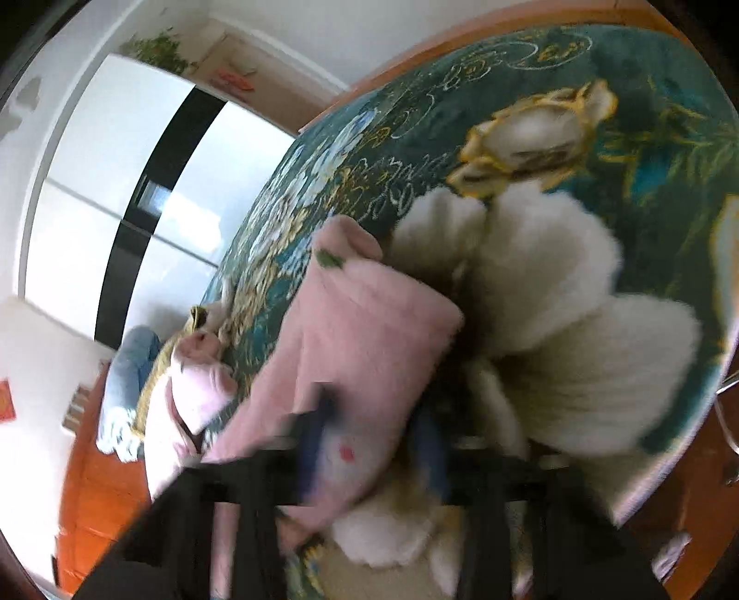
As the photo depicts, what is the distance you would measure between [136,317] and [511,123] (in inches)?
94.13

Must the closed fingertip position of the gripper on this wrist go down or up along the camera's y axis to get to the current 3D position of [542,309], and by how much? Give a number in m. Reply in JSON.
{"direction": "up", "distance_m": 0.040}

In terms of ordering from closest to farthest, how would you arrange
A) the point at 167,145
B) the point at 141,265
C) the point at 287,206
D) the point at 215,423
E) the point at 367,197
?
the point at 367,197, the point at 215,423, the point at 287,206, the point at 167,145, the point at 141,265

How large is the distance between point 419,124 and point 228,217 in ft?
5.964

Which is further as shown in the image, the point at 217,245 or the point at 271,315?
the point at 217,245

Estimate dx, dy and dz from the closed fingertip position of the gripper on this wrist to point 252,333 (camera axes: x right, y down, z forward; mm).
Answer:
(-160, -15, 238)

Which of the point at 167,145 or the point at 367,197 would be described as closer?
the point at 367,197

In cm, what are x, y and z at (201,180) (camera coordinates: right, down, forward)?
(-108.6, -89.2, 146.0)

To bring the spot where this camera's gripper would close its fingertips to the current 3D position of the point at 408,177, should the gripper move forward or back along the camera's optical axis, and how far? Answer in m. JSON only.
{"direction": "forward", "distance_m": 0.061}

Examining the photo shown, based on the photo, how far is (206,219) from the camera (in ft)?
5.240

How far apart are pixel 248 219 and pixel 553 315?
1317 millimetres

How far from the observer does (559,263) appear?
0.291 feet

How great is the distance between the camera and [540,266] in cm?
9.5

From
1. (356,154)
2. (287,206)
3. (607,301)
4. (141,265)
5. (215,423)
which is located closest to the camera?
(607,301)

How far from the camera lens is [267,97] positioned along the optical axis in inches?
88.43

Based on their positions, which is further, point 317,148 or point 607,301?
point 317,148

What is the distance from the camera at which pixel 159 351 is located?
1401mm

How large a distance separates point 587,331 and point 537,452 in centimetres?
4.4

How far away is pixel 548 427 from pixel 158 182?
2113 mm

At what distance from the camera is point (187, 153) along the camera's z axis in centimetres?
132.6

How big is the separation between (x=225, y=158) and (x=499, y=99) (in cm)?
188.4

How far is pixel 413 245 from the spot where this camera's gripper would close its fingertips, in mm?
88

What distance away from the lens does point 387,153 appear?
23.8cm

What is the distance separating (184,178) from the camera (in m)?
1.398

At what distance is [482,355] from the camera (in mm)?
105

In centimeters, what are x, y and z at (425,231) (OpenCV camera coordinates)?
(3.2, -4.9, 15.5)

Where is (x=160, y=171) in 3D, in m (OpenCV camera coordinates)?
(-1.353, -0.947, 1.296)
